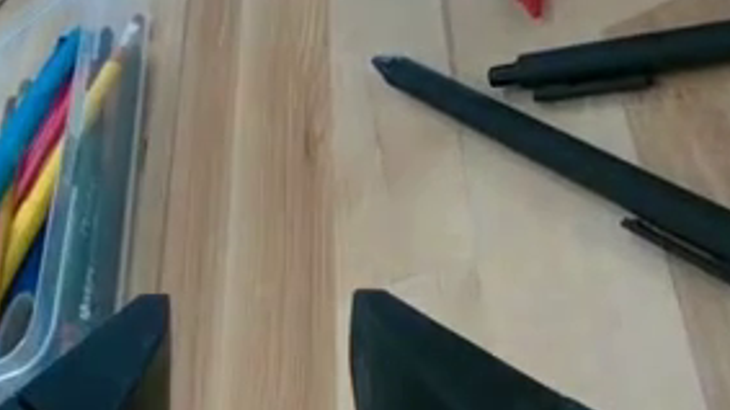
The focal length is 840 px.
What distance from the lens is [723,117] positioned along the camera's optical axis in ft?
0.684

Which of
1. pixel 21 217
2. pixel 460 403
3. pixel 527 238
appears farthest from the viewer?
pixel 21 217

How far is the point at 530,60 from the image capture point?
24.0cm

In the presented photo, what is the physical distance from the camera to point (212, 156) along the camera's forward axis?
1.018 feet

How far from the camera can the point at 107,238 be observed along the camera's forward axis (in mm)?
309

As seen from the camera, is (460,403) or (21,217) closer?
(460,403)

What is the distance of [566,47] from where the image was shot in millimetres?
235

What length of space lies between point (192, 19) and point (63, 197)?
0.118 m

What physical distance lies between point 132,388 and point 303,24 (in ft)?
0.841

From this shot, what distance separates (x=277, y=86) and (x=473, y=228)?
4.30 inches

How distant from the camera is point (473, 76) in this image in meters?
0.257

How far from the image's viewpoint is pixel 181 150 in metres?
0.322

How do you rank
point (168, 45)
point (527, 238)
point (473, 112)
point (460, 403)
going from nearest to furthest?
point (460, 403) < point (527, 238) < point (473, 112) < point (168, 45)

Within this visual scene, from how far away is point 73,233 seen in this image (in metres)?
0.286

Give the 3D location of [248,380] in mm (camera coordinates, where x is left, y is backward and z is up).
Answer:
(35, -247, -52)

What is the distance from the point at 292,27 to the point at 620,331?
0.578ft

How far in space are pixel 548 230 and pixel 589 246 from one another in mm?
12

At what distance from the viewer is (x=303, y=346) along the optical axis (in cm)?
24.2

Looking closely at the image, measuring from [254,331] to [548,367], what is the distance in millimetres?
92

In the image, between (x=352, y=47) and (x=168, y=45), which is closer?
(x=352, y=47)

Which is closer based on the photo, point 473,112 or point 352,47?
point 473,112

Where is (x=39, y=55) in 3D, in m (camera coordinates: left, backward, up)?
(0.177, -0.431, 0.082)

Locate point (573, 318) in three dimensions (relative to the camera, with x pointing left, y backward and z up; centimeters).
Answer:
(-4.6, -20.4, -2.6)
